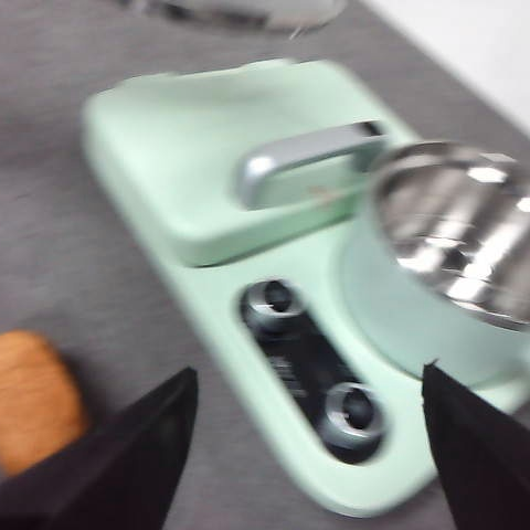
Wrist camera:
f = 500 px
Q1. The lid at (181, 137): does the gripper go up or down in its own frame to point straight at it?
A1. Up.

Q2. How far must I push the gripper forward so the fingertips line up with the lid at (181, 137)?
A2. About 10.9 inches.

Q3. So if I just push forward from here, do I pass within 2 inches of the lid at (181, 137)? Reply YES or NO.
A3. NO.

